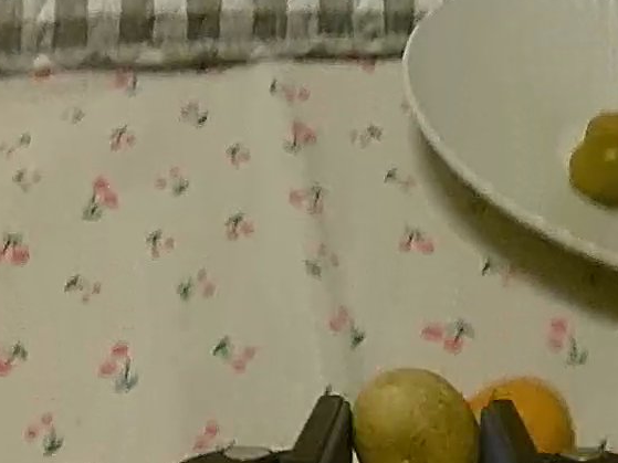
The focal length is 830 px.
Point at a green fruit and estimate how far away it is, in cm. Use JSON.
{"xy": [603, 166], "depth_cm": 32.6}
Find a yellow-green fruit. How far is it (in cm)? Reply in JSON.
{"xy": [412, 420], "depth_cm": 14.5}
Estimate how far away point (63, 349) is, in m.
0.25
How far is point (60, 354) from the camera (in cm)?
24.6
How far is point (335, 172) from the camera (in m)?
0.33
